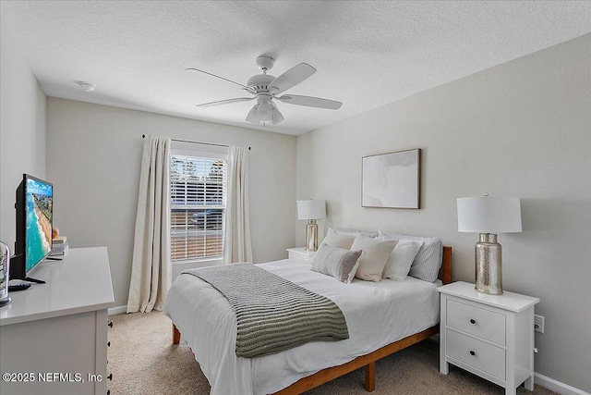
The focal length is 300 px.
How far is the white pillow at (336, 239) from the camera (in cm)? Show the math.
Endpoints: (324, 237), (353, 242)
True size ≈ 32.3 cm
Size in the image = √((353 - 324)² + (242 - 237)²) = 29 px
Depth = focal length × true size / size in the image = 300 × 32.3 / 29 = 334.1 cm
